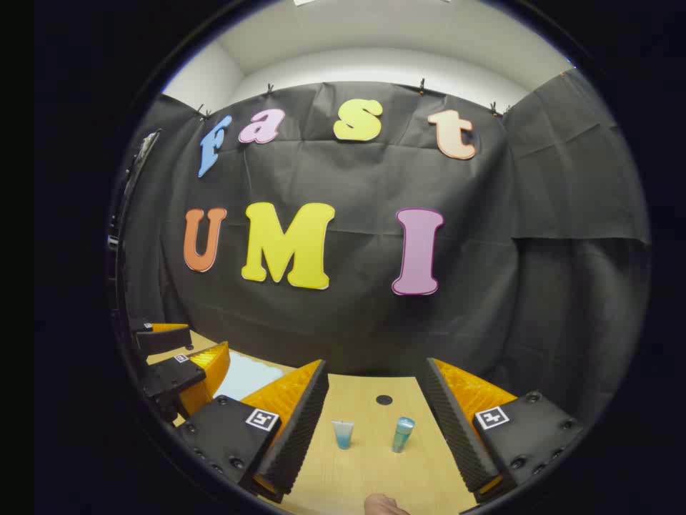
- Find the depth of the spot at pixel [570, 223]. (Unit: meters) Reply in plain English.
- That's 0.481m.
- Need the closer of the spot at pixel [341, 295] and the spot at pixel [204, 141] to the camera. Reply in plain English.
- Pretty sure it's the spot at pixel [341, 295].
- Give me the direct distance from the spot at pixel [204, 141] to the spot at pixel [284, 350]. (Unit: meters) Reply in plain English.
- roughly 1.245m
- Camera-to-spot at pixel [542, 281] range (meters)? Reply in plain English.
- The camera is 0.628m from the spot at pixel [542, 281].
- Measure the straight-line distance from the spot at pixel [447, 292] to the spot at pixel [542, 281]. (Unit: meters) Reply in plain English.
- It's about 0.381m.
